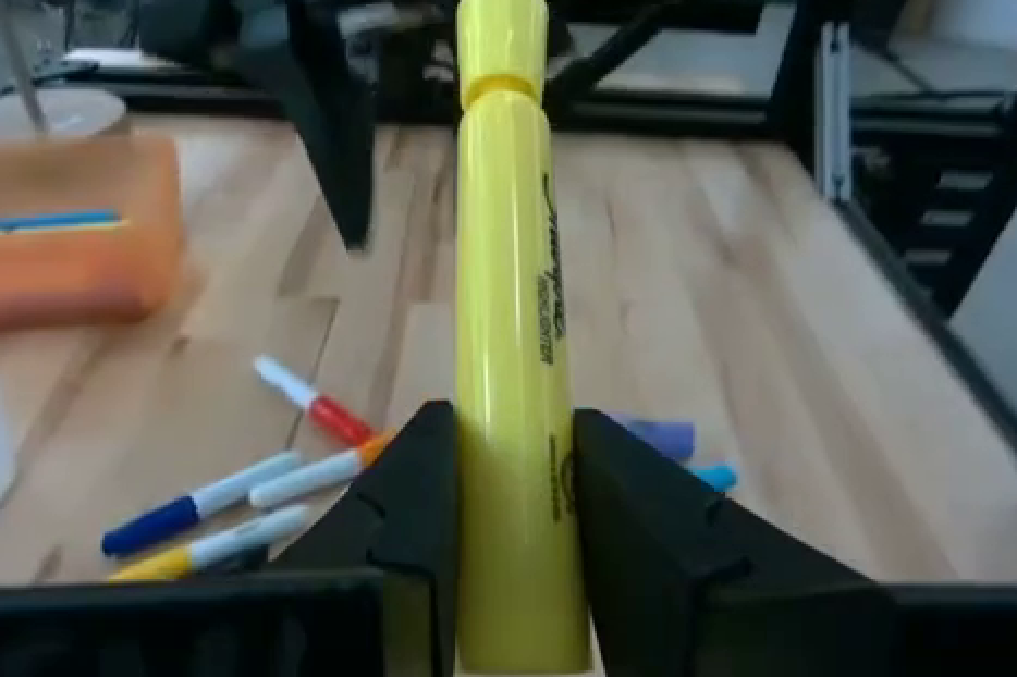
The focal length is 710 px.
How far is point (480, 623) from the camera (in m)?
0.086
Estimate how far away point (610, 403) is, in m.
0.374
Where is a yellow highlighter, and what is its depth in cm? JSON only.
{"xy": [523, 610], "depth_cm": 8.5}
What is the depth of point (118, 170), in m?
0.483
